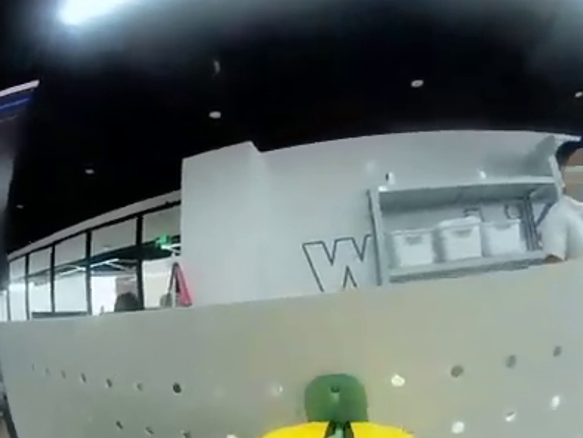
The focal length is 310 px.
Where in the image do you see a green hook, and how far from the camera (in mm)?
(335,397), 106 mm

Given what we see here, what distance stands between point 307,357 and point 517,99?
312.2 centimetres

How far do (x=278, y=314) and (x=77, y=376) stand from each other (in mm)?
142

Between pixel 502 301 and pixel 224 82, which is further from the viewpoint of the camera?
pixel 224 82

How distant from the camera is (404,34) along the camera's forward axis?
1.768m

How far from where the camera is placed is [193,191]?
291.0 cm

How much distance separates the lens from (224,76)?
84.58 inches

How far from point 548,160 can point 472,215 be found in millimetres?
920

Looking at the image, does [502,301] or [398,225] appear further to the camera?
[398,225]

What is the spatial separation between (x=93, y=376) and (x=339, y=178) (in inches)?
108.11

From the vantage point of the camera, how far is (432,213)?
246.6cm

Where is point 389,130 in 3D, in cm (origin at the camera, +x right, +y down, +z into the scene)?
(90.7, -87.0, 282.4)

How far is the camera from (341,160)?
2.835m

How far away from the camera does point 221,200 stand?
282.2cm

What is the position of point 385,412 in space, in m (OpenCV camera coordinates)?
(0.036, 0.076, 0.103)

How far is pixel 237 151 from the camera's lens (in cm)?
293.9

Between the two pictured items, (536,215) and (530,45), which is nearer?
(530,45)

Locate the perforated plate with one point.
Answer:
(552,400)

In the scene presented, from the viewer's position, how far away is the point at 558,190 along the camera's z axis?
1860mm
